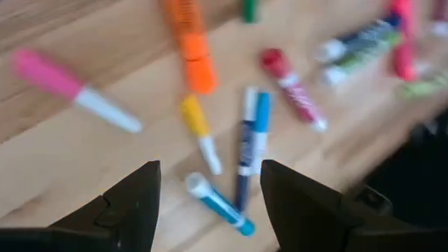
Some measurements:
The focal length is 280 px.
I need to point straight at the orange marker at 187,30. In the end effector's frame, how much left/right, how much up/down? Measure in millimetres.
left 11 millimetres / up 53 millimetres
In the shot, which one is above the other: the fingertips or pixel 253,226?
the fingertips
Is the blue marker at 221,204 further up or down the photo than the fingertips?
down
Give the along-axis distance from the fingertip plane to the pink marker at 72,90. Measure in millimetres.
64 millimetres
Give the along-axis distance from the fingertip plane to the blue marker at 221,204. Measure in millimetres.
122 millimetres
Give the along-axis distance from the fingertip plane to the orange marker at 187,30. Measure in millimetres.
95 millimetres
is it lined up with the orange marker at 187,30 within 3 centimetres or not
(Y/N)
N
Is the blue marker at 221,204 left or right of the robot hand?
right
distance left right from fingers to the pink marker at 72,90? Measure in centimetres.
left 7.9 centimetres
